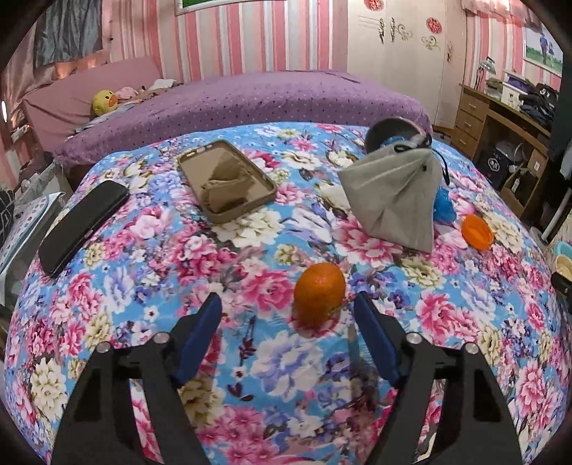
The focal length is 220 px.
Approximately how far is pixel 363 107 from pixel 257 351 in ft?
3.052

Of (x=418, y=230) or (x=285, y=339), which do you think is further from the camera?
(x=418, y=230)

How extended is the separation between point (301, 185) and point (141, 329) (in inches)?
7.67

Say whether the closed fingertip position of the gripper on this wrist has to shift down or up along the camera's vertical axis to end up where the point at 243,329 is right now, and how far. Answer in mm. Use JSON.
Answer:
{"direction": "down", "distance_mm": 23}

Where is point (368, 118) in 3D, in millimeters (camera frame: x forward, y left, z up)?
(784, -340, 486)

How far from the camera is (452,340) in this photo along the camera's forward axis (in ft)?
0.343

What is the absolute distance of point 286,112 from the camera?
76.7 centimetres

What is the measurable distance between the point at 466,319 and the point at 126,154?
0.530 metres

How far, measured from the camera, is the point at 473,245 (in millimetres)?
157

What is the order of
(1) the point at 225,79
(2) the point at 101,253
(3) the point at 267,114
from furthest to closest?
1. (1) the point at 225,79
2. (3) the point at 267,114
3. (2) the point at 101,253

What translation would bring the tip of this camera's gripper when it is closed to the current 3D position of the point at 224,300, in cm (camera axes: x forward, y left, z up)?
(0.6, 4.1, -0.9)

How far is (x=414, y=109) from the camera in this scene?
29.52 inches

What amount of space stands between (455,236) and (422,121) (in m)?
0.911

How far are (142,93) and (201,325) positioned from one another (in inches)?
94.61

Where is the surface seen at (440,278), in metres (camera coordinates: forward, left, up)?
(0.140, -0.121, -0.034)

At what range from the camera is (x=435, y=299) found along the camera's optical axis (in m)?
0.128

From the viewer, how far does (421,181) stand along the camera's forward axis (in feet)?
0.471

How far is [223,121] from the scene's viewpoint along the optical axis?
77.0 cm

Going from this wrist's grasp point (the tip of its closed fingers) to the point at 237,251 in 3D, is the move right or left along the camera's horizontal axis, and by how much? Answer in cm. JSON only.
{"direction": "left", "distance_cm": 3.7}

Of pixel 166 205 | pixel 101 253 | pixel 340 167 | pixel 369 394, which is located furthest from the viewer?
pixel 340 167

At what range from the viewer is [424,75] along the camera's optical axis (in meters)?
1.581

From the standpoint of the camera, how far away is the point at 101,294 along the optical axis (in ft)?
0.432

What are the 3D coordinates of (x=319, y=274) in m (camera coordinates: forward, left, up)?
(0.120, -0.018, -0.022)

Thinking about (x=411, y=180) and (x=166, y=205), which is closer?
(x=411, y=180)

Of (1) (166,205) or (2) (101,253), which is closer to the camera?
(2) (101,253)

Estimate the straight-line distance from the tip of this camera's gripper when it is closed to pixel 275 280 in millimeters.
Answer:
18

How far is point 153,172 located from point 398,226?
0.295 m
